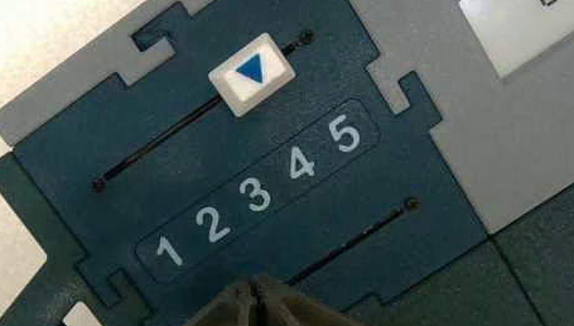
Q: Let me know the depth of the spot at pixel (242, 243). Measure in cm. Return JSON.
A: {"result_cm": 15.9}
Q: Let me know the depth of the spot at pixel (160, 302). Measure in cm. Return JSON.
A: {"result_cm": 15.7}
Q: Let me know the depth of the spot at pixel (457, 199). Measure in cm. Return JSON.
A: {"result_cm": 16.7}
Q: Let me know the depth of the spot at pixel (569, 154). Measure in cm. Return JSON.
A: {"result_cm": 17.0}
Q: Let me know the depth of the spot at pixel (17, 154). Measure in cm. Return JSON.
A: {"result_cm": 14.6}
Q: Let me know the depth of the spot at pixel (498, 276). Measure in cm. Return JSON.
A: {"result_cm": 17.1}
